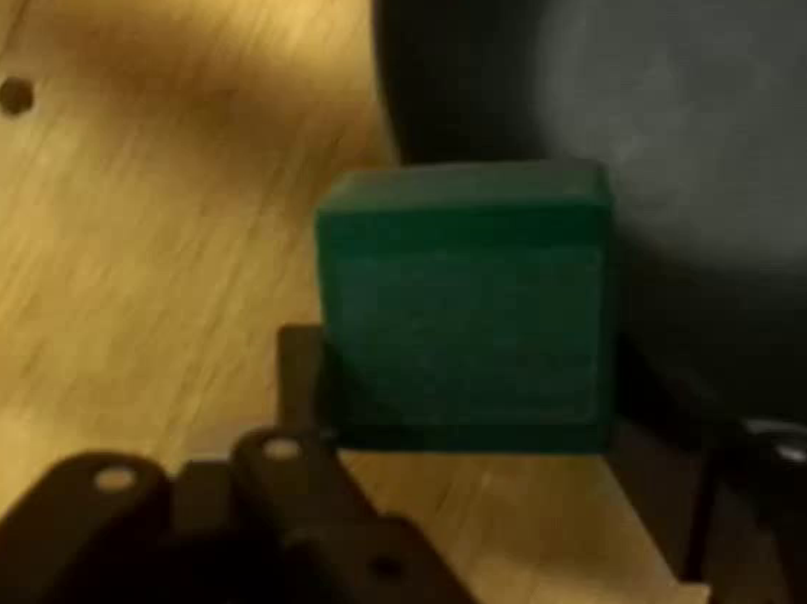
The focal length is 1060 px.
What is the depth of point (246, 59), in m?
0.283
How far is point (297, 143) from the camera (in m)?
0.281
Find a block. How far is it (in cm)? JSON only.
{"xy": [462, 244], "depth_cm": 15.1}
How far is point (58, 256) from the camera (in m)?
0.287
